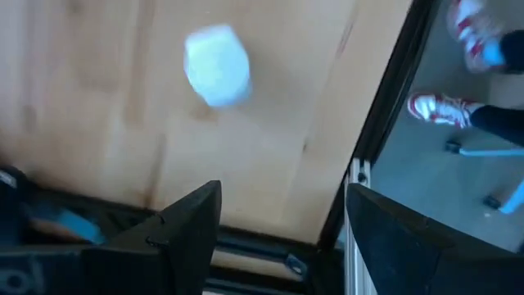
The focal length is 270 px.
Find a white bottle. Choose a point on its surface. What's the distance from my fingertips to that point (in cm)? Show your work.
Where the fingertips would meet: at (288, 196), depth ≈ 11.0 cm
White bottle: at (215, 58), depth ≈ 16.1 cm
Ahead = object depth - fingertip depth = 16.1 - 11.0 = 5.1 cm
Right of the fingertips ≈ -3.9 cm
Down from the fingertips ≈ -7.5 cm
Straight-line distance = sqrt(ahead^2 + right^2 + down^2) = sqrt(5.1^2 + (-3.9)^2 + (-7.5)^2) = 9.9 cm
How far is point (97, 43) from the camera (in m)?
0.228
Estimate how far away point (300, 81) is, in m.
0.250
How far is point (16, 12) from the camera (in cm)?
21.7
